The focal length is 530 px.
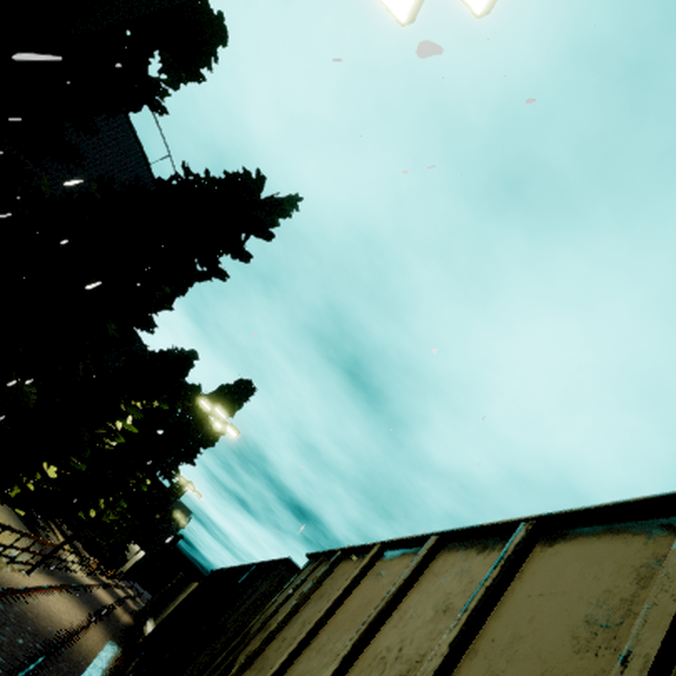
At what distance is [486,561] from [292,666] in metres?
2.13

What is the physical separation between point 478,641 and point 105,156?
24.7m

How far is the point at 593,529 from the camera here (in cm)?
241

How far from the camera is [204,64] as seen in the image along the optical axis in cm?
1400

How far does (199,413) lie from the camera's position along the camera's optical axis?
4466 cm

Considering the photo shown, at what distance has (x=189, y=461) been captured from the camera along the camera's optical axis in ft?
173

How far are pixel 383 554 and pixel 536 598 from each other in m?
2.62

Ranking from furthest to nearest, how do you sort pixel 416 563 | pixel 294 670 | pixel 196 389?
pixel 196 389
pixel 294 670
pixel 416 563

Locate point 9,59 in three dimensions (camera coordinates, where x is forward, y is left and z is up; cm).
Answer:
(1062, 549, 460)

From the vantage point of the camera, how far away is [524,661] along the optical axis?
1.98 metres

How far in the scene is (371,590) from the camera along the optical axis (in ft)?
13.7

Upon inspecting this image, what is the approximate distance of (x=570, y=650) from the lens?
1839mm

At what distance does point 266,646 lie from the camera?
16.9 ft

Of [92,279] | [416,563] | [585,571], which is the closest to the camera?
[585,571]

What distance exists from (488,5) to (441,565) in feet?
22.1

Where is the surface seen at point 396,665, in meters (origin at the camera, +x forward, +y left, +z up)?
(2.80, -0.34, -1.87)

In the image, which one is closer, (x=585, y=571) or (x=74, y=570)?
(x=585, y=571)

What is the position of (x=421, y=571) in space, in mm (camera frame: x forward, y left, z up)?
(3623, -611, -1707)

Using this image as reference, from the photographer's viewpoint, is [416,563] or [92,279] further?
[92,279]

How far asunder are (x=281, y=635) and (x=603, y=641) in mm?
4169

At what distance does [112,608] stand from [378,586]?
39.3 metres

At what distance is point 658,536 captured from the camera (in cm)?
200

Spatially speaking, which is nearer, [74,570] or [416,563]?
[416,563]
